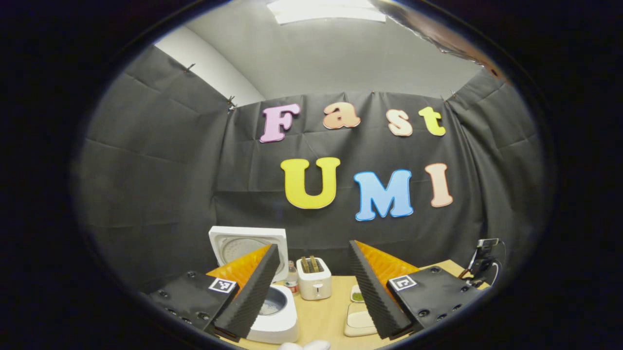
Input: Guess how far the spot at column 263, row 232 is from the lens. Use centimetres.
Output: 43.2 centimetres.
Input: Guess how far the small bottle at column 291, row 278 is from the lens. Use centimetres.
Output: 52.5 centimetres.
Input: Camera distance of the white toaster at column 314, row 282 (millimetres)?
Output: 473 millimetres.
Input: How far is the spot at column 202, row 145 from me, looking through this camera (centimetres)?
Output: 90.0 centimetres.
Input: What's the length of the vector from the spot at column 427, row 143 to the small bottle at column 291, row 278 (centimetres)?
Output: 118.7 centimetres.
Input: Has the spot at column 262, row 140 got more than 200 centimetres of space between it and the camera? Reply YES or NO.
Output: NO.
